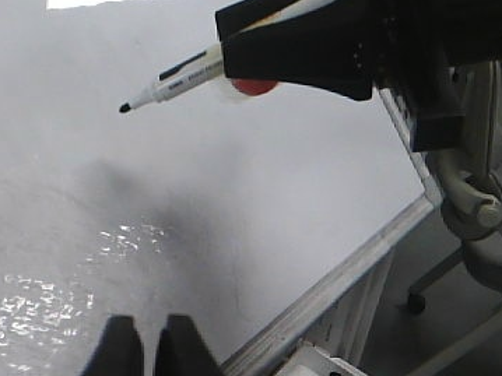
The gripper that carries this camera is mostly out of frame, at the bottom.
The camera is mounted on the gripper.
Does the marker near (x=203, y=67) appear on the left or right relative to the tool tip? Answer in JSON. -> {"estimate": "right"}
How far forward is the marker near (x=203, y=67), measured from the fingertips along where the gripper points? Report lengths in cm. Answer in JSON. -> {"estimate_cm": 24.4}
